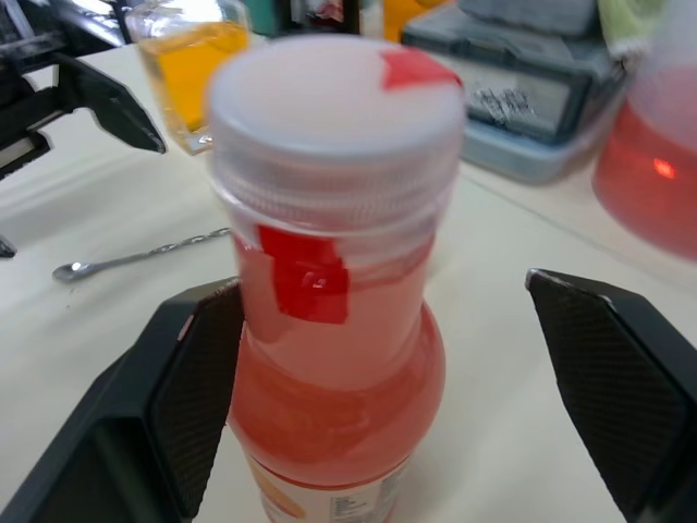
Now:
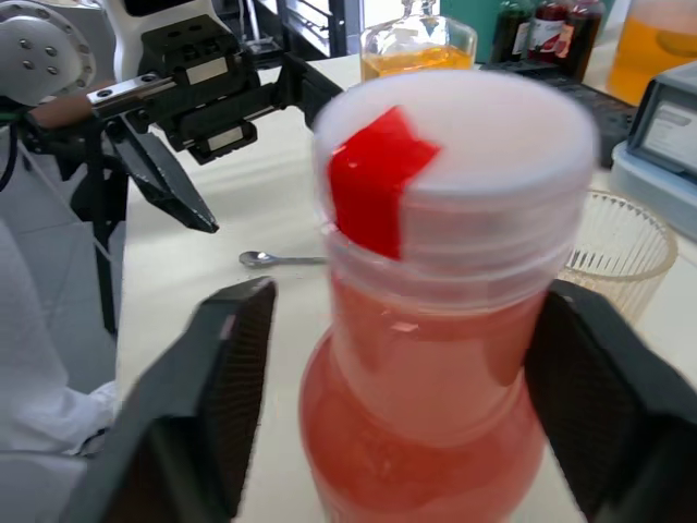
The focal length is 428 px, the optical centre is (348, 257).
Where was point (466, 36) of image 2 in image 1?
[234, 8]
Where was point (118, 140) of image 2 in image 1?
out of view
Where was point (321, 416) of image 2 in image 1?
moved
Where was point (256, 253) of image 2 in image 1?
[69, 265]
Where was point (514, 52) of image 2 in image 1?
[293, 19]
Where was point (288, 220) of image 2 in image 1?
[102, 224]
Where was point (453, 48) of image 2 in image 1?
[229, 22]
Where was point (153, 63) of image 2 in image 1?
out of view
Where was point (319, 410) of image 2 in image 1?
moved
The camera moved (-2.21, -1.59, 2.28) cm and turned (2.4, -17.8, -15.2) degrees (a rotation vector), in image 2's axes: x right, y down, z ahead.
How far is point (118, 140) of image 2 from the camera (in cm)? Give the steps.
Match in image 1: out of view, so can't triangulate
Depth ≈ 18.8 cm
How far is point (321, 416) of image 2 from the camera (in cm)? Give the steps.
Match in image 1: it moved, so can't triangulate
Depth ≈ 9.2 cm
